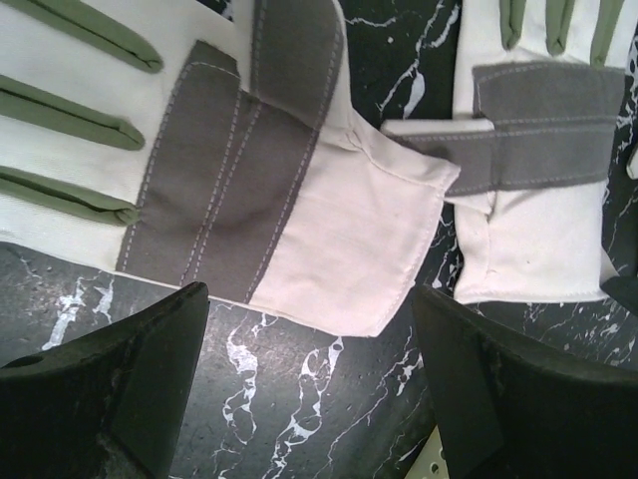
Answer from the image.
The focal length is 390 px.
- Going by depth from the camera, is the spot at (201, 41) the nearer one relative to the spot at (543, 204)?
- Yes.
- Which one's nearer, the spot at (458, 456) or the spot at (46, 235)?
- The spot at (458, 456).
- Which is further into the scene, the spot at (296, 428) or the spot at (142, 133)?
- The spot at (296, 428).
- Determine the distance from the spot at (543, 204) to the spot at (455, 318).
- 20.2 cm.
